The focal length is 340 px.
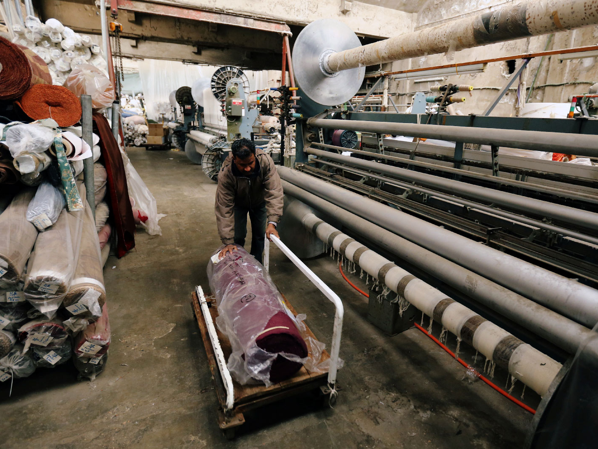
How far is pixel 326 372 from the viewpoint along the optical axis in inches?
63.6

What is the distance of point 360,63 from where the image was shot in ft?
7.90

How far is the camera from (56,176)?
2.08 m

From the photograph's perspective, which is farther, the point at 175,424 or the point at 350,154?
the point at 350,154

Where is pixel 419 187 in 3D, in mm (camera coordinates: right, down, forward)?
(771, -233, 2165)

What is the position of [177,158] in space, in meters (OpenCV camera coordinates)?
(-3.23, -1.74, 9.09)

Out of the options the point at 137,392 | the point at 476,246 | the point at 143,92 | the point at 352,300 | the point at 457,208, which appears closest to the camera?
the point at 476,246

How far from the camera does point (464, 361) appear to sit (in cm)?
207

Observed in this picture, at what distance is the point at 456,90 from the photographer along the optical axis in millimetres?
2743

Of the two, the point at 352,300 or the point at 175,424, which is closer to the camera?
the point at 175,424

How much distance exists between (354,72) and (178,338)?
2642mm

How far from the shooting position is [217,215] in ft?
7.51

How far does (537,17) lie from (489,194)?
2.38 ft

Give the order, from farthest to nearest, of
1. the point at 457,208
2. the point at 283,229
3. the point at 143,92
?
the point at 143,92
the point at 283,229
the point at 457,208

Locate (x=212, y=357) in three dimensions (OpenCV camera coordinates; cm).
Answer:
(-44, 67, 173)

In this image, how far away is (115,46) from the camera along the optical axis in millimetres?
6484

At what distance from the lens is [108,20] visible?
7217 millimetres

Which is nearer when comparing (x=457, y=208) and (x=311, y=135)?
(x=457, y=208)

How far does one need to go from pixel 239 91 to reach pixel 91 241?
14.2 ft

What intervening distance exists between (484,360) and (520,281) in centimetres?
110

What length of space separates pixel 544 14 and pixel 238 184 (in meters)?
1.78

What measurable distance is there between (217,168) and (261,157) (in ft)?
13.3

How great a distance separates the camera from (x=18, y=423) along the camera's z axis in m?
1.59
